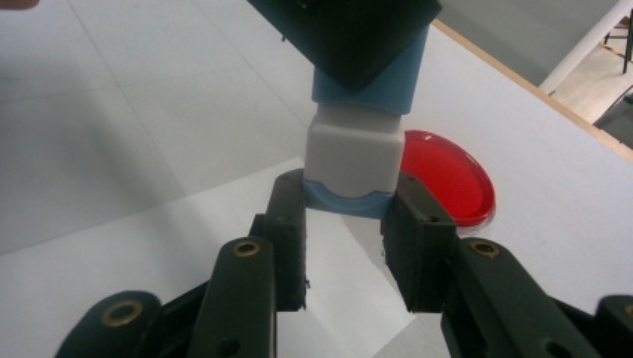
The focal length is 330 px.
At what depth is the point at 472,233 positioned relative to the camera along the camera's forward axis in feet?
0.644

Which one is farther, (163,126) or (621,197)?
(621,197)

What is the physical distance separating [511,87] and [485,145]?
0.472 feet

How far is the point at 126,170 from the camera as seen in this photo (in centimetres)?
15.8

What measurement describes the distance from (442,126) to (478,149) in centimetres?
3.4

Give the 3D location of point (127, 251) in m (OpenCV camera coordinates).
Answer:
(-0.078, 0.030, 0.134)

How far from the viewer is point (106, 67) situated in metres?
0.200

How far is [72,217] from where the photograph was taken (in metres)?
0.137

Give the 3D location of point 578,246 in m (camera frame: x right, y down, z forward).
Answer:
(0.178, 0.046, 0.218)

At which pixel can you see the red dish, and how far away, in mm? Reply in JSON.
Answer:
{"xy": [448, 179], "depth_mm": 203}

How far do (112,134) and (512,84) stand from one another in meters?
0.397

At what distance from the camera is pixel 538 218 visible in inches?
8.86

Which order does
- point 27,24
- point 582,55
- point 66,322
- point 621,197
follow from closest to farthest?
1. point 66,322
2. point 27,24
3. point 621,197
4. point 582,55

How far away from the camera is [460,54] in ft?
1.253

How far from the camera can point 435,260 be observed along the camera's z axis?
72mm

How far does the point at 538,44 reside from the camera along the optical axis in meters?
1.362

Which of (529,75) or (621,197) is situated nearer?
(621,197)

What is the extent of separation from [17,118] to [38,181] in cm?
4.3
